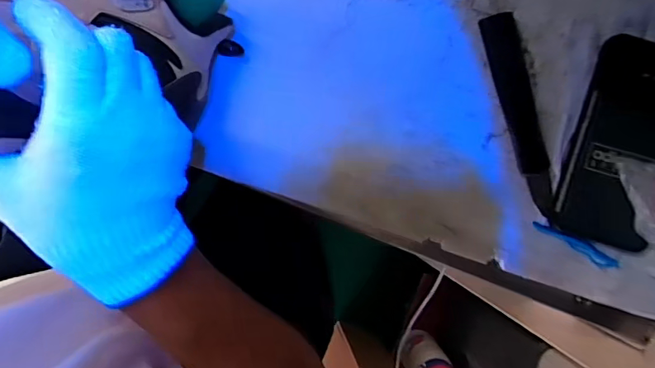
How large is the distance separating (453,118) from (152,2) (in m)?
0.252

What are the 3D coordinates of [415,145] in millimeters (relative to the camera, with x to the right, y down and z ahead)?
(73, -32, 428)

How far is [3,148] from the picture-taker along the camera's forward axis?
0.256m

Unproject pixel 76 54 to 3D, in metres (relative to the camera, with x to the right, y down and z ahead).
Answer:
(-0.117, -0.061, 0.223)

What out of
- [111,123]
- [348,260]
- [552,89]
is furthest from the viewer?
[348,260]

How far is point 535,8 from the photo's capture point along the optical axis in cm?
42.8

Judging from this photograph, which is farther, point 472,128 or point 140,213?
point 472,128

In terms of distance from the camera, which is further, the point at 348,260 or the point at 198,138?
the point at 348,260

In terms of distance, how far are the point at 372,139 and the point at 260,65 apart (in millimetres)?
111

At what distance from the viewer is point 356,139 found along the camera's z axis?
41.9cm

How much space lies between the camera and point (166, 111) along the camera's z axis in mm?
281

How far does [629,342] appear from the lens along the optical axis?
471 millimetres

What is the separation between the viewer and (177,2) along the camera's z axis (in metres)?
0.331

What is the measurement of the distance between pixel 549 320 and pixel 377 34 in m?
0.374

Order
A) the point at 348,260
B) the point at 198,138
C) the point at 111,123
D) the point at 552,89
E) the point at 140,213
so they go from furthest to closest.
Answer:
the point at 348,260 → the point at 552,89 → the point at 198,138 → the point at 140,213 → the point at 111,123

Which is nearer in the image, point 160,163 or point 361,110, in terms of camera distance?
point 160,163

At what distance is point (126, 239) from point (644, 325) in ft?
1.380

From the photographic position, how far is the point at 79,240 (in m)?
0.254

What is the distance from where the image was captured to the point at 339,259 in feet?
3.642

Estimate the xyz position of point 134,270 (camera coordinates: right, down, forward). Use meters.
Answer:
(-0.110, 0.049, 0.277)

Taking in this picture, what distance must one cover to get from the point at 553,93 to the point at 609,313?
7.63 inches

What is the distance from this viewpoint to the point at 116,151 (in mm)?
244

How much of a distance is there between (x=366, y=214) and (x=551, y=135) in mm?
168
